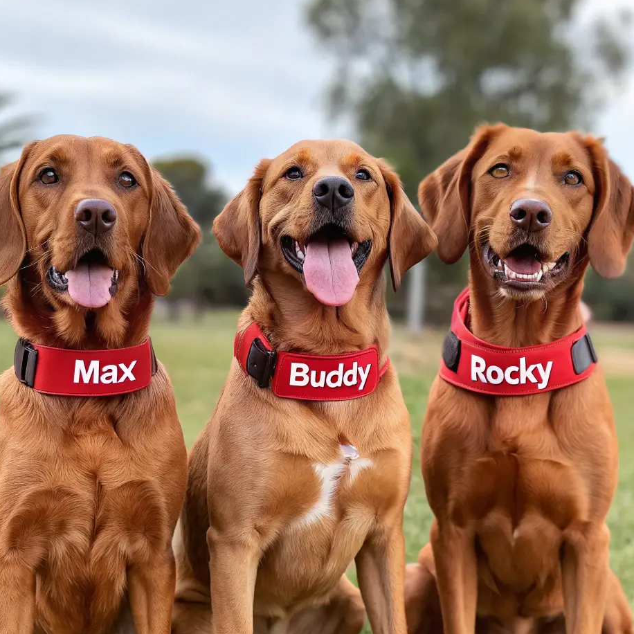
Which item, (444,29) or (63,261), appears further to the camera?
(444,29)

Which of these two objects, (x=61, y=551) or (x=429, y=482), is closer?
(x=61, y=551)

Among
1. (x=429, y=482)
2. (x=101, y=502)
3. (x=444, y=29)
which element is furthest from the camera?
(x=444, y=29)

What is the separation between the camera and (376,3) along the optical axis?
30912mm

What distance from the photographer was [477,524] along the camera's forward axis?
3738mm

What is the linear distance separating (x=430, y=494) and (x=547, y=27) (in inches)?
1192

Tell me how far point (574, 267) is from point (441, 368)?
2.44 feet

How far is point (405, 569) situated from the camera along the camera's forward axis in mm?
4040

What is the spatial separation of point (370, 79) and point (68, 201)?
2832cm

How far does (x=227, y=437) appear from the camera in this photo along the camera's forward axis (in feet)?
11.1

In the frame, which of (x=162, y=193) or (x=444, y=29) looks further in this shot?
(x=444, y=29)

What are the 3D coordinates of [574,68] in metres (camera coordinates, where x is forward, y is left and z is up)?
(30.86, -9.29, 8.97)

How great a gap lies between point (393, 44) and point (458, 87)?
2907mm

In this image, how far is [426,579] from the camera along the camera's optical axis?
4147 millimetres

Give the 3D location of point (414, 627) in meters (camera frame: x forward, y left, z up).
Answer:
(4.10, -0.47, -1.49)

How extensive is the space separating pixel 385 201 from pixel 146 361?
3.98 feet

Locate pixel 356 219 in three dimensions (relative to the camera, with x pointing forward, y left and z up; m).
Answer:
(3.43, -0.16, 0.39)

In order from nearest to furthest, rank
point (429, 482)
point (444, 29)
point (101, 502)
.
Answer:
1. point (101, 502)
2. point (429, 482)
3. point (444, 29)

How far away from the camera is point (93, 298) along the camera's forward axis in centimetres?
325

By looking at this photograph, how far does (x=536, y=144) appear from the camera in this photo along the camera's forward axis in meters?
3.79

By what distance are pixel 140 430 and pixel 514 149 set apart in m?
2.01

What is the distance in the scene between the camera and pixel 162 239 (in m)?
3.58

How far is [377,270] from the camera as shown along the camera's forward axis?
3.68 meters
